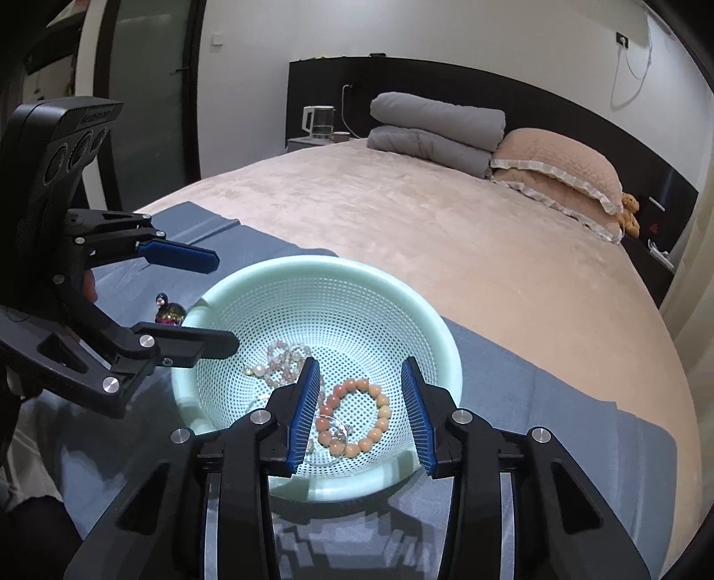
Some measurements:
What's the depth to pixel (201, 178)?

5.0 feet.

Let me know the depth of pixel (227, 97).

Estimated at 4.4 feet.

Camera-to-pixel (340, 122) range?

5.3 feet or so.

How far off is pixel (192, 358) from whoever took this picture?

Somewhere near 0.3 feet.

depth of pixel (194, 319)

0.6 feet, roughly.

